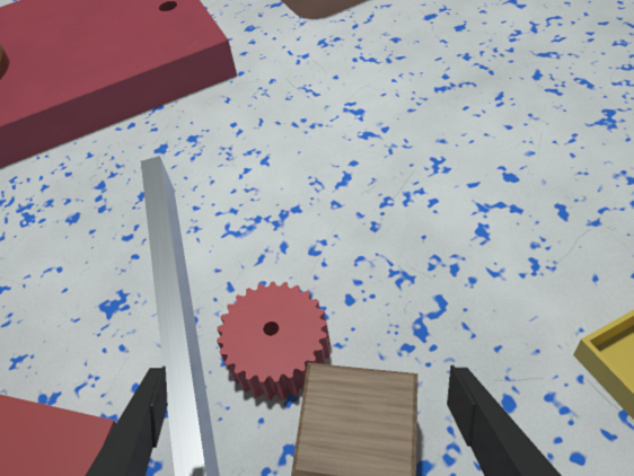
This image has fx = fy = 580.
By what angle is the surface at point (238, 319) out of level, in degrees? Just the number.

0

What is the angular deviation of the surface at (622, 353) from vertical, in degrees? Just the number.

90

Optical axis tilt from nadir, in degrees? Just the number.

38

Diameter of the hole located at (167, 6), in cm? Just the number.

1.1

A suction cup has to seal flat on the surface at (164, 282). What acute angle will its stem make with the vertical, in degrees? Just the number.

0

